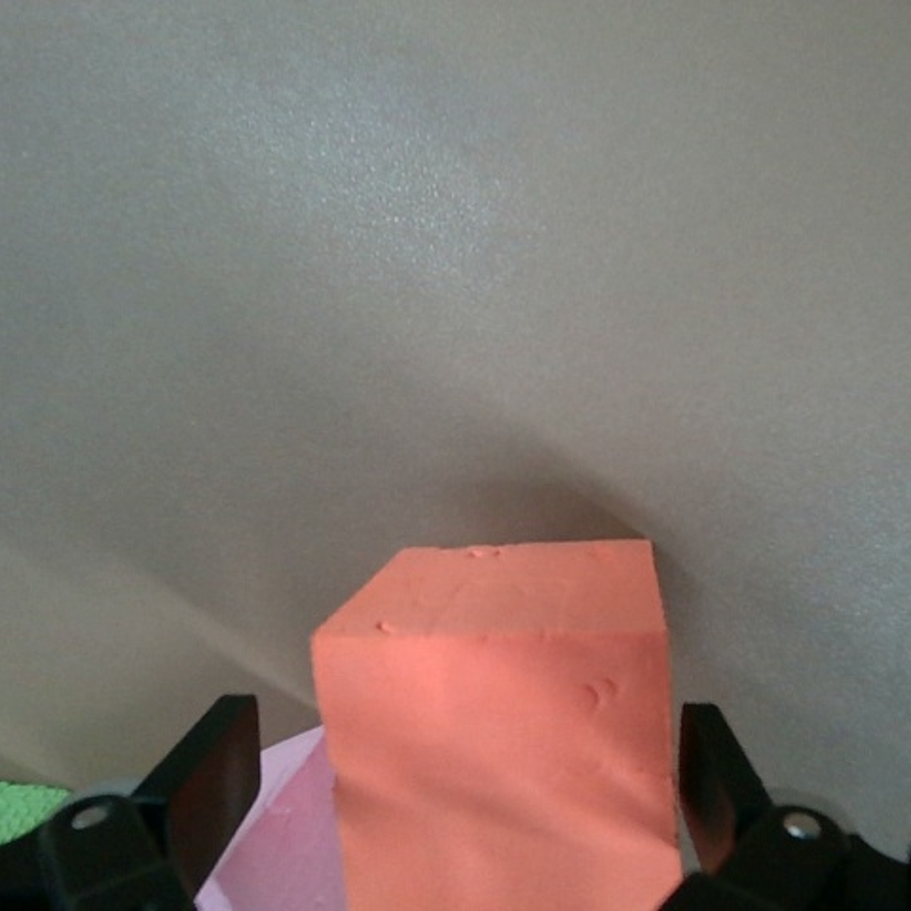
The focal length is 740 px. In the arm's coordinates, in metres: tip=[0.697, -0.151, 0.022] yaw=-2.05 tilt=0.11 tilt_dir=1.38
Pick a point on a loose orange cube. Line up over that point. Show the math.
Loose orange cube: pixel (496, 741)
Going straight down, the gripper lands at: (470, 741)
Error right in the image ≈ 0.011 m
Error up in the image ≈ 0.018 m
Image right, in the arm's axes = (cos(yaw), sin(yaw)) = (cos(-2.05), sin(-2.05)) = (-0.461, -0.887)
Image up, in the arm's axes = (-sin(yaw), cos(yaw)) = (0.887, -0.461)
Move = error right * image right + error up * image up = 0.011 * (-0.461, -0.887) + 0.018 * (0.887, -0.461) = (0.011, -0.018) m
Goal = tip + move = (0.697, -0.151) + (0.011, -0.018) = (0.708, -0.169) m
Distance to move = sqrt(0.011^2 + (-0.018)^2) = 0.021 m
Lined up before moving (within 0.02 m)? 0.021 >= 0.02, so no
